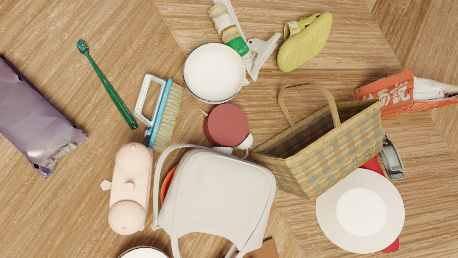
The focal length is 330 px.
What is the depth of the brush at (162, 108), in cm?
60.1
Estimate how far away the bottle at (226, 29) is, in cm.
66.2
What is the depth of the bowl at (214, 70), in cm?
63.9
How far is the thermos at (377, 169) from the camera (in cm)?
71.8
